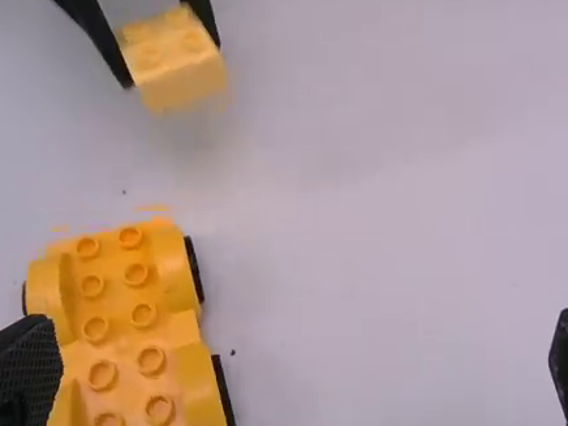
What's the minimum gripper opening that fits around the held block at 172,60? A rough figure will do.
Around 3 centimeters
Can you tell how far the held block at 172,60 is from the camera? A rough figure will do.
Around 18 centimeters
